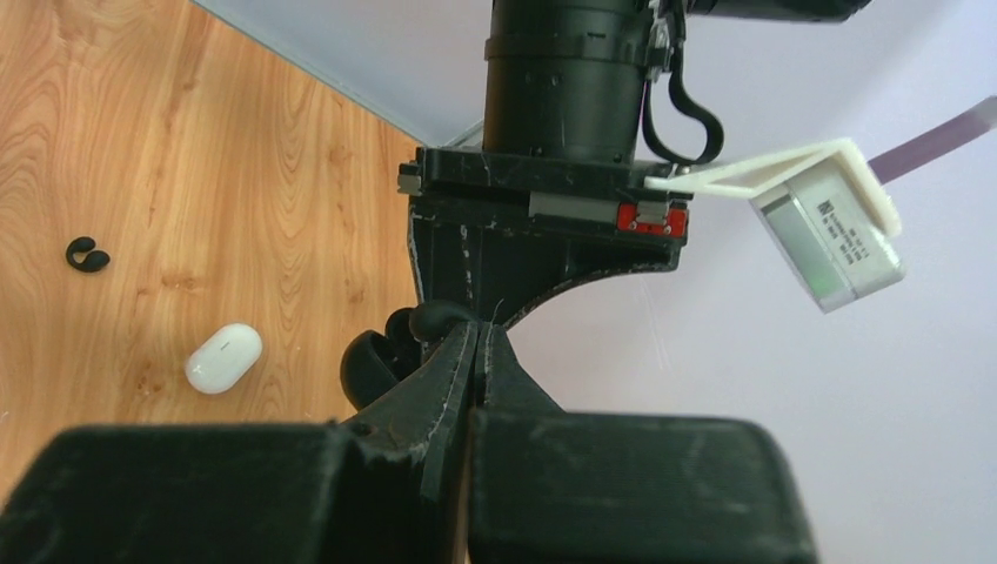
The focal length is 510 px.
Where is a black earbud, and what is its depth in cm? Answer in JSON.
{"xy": [98, 259], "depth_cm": 37.7}
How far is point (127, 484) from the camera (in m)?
0.03
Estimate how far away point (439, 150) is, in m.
0.17
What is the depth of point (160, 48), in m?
0.49
